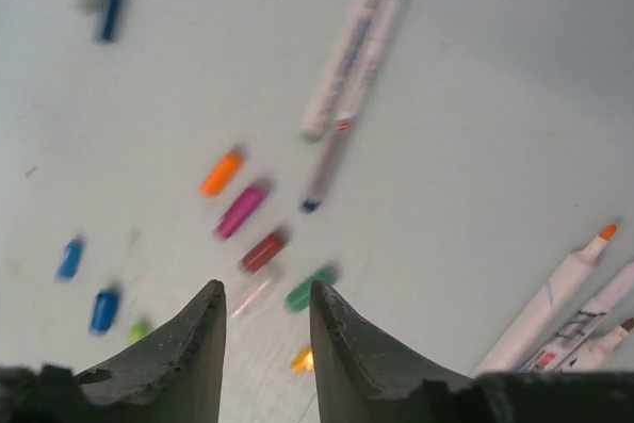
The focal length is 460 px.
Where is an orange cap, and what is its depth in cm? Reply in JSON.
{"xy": [229, 165], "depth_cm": 28.7}
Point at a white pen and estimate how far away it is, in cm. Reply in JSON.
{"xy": [599, 306], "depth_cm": 21.3}
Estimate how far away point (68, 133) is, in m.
0.351
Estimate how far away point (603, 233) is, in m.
0.211
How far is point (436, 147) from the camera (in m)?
0.241
